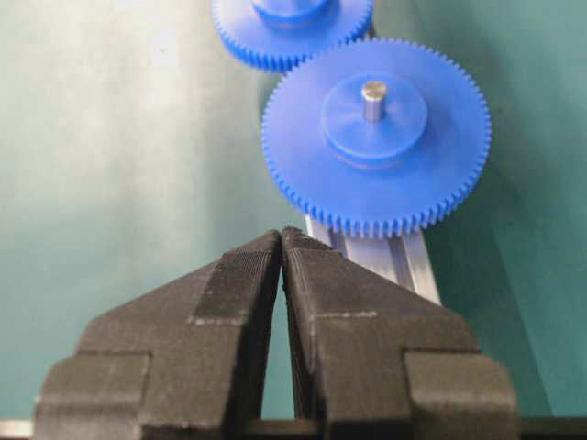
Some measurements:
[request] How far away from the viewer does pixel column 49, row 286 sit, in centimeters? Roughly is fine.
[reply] Depth: 35 cm.
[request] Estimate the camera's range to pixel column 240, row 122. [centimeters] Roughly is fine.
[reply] About 39 cm.
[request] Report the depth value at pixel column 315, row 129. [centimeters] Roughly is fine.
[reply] The depth is 32 cm.
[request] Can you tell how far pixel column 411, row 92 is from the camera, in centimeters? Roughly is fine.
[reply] About 31 cm from the camera.
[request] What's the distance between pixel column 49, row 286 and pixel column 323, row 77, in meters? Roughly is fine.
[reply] Around 0.20 m.
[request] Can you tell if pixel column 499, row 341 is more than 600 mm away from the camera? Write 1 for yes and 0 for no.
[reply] 0
